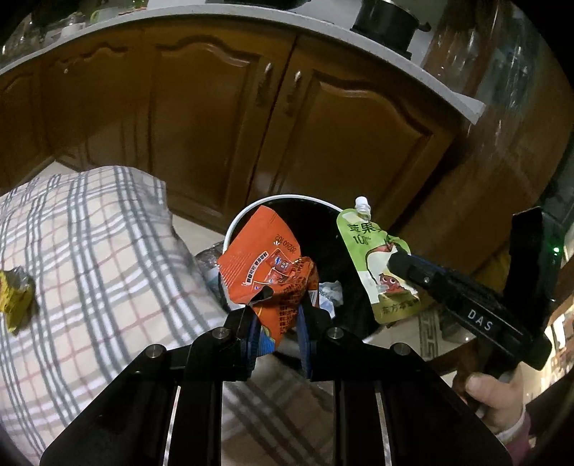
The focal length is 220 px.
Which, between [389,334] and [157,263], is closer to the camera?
[157,263]

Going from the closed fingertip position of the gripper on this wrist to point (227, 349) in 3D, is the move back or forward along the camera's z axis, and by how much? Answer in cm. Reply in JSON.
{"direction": "back", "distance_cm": 5.8}

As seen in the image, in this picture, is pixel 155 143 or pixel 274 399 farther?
pixel 155 143

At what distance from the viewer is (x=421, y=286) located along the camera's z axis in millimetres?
145

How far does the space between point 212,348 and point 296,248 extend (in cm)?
7.7

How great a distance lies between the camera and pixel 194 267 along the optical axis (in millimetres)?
222

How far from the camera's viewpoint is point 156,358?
0.206 feet

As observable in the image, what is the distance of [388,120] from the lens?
427 millimetres

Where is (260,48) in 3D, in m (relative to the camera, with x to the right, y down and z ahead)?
(-0.036, -0.430, 0.371)

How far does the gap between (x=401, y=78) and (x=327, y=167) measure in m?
0.314

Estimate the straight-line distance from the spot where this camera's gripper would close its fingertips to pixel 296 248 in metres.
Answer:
0.030

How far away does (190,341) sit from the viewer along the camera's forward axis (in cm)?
15.7

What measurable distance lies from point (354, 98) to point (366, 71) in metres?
0.076

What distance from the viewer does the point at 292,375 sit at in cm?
17.0

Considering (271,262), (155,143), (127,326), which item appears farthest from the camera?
(155,143)

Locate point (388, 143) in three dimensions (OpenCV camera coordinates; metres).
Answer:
(0.279, -0.230, 0.467)

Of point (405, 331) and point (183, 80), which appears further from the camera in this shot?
point (405, 331)

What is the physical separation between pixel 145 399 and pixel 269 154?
1.949 feet

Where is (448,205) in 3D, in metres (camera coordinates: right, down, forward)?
(0.476, -0.085, 0.472)

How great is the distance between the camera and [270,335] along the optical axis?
0.335 feet

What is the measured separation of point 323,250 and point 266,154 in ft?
1.177

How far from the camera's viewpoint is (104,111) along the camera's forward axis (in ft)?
1.773

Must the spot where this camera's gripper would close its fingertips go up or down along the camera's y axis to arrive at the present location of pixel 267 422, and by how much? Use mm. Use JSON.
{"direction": "down", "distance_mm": 105}

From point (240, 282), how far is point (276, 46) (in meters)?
0.516

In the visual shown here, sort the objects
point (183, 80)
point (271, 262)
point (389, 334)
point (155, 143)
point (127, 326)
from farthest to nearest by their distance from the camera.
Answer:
point (389, 334)
point (155, 143)
point (183, 80)
point (127, 326)
point (271, 262)

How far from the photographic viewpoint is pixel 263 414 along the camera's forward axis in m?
0.128

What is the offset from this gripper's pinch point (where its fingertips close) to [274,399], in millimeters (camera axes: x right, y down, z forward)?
(-1, 94, 9)
